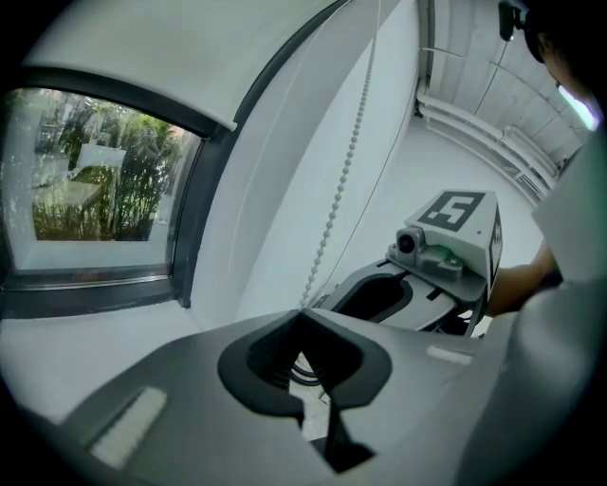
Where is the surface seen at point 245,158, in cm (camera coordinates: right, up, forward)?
(-12.5, 18.6, 29.2)

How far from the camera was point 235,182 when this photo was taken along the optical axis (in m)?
0.307

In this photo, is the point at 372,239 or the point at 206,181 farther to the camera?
the point at 372,239

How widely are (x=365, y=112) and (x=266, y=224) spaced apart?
397mm

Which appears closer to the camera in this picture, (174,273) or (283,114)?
(283,114)

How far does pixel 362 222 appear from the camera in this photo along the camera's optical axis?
3.632 ft

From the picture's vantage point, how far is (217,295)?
0.352m

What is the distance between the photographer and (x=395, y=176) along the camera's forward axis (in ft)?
4.524

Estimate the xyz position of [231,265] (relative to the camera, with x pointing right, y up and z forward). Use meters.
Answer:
(-0.157, -0.060, 0.313)

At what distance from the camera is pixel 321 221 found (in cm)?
41.2

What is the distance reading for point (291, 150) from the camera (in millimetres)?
228

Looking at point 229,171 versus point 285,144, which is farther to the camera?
point 229,171

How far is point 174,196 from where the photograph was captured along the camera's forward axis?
446mm

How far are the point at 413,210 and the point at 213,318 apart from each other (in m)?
1.886

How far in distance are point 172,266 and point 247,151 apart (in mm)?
539

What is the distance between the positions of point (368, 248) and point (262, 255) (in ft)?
5.060

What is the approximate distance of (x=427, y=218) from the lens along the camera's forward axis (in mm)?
113
